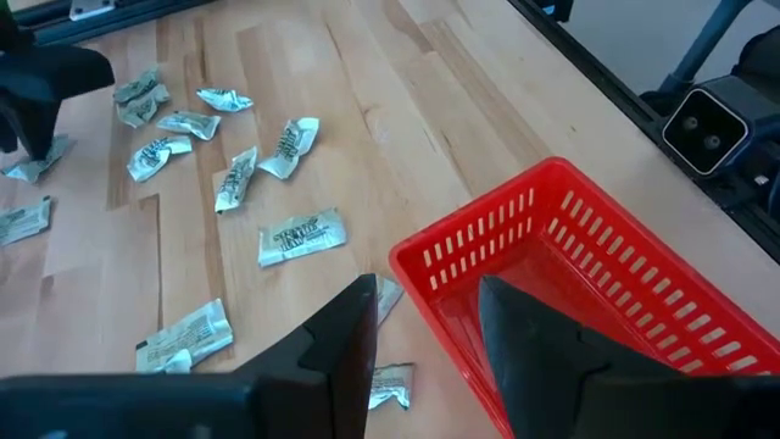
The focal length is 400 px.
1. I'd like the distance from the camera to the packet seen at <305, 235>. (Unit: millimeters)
Approximately 271 mm.
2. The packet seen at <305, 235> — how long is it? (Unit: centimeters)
Approximately 5.8 cm.
